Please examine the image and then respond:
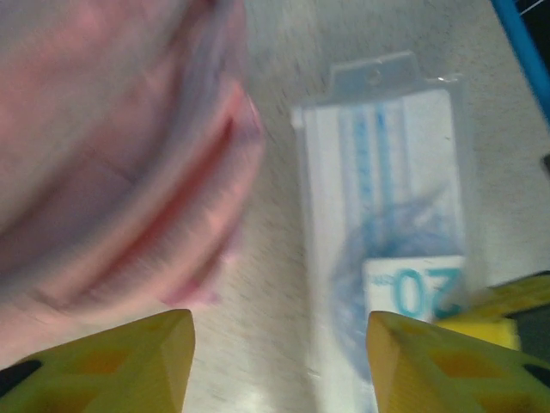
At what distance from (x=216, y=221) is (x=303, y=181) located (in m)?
0.108

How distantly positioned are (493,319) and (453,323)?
0.017 metres

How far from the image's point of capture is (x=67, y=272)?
4.91 inches

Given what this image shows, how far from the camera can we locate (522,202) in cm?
35.2

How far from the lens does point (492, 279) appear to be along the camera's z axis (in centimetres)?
31.1

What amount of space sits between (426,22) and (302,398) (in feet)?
1.227

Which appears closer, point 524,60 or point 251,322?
point 251,322

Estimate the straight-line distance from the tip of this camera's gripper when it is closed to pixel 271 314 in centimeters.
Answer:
13.4

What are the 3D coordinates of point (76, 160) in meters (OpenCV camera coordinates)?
(-0.079, -0.018, 0.132)

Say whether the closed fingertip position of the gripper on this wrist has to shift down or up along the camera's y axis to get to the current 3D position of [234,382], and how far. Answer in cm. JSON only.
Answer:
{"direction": "down", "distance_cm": 7.4}

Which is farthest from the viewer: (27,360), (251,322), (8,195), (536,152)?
(536,152)

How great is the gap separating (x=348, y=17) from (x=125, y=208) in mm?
276

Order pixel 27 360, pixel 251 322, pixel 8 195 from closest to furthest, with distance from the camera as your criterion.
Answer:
pixel 27 360 → pixel 8 195 → pixel 251 322

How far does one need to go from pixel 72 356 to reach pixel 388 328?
0.222 feet

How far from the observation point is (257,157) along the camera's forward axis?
0.553ft

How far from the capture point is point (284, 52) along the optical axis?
268 millimetres

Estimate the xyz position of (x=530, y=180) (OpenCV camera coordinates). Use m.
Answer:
(0.283, -0.028, 0.366)

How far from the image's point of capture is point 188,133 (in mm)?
145

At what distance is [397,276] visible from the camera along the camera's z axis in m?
0.166

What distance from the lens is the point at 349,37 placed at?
301 mm

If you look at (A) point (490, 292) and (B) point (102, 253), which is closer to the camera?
(B) point (102, 253)

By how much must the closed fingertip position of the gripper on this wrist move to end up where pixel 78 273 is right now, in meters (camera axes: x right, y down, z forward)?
(-0.077, -0.009, 0.034)

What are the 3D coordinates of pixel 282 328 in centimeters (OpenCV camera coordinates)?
(0.5, 8.1, 22.3)

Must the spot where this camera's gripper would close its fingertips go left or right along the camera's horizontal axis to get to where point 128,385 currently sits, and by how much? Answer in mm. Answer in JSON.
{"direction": "left", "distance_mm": 27}

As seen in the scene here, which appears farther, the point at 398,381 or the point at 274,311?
the point at 274,311

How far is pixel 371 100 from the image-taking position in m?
0.196

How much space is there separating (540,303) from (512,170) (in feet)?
0.898
